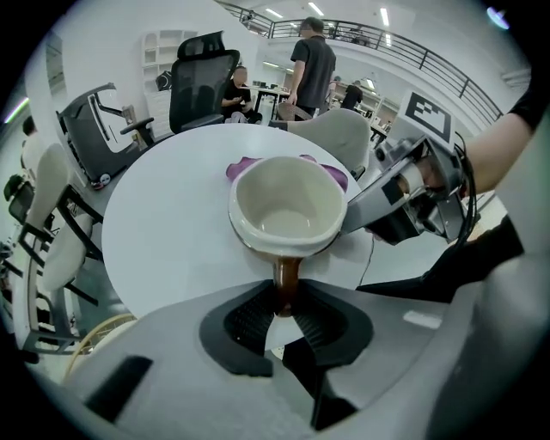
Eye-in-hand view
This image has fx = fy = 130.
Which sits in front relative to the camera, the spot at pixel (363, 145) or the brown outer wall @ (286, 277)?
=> the brown outer wall @ (286, 277)
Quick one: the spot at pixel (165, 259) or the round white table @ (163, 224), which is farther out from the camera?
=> The farther one is the round white table @ (163, 224).
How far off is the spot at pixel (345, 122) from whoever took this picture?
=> 20.5 inches or so.
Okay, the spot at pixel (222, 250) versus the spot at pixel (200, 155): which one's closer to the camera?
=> It's the spot at pixel (222, 250).
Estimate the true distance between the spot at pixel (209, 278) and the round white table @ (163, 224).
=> Straight line: 3.9 inches.
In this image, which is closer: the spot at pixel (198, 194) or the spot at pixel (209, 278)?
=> Looks like the spot at pixel (209, 278).
